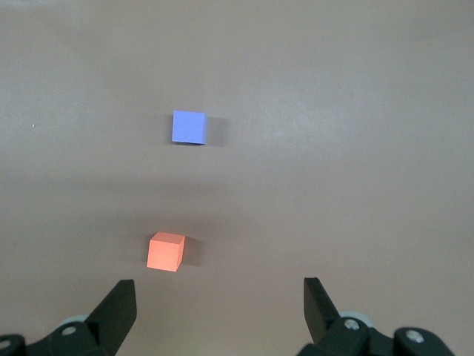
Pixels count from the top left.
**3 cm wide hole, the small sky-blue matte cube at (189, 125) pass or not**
no

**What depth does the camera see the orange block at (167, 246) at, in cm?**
59.2 cm or so.

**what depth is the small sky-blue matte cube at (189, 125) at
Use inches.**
Somewhere near 22.1 in.

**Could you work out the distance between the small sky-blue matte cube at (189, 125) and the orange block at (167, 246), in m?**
The distance is about 0.251 m.

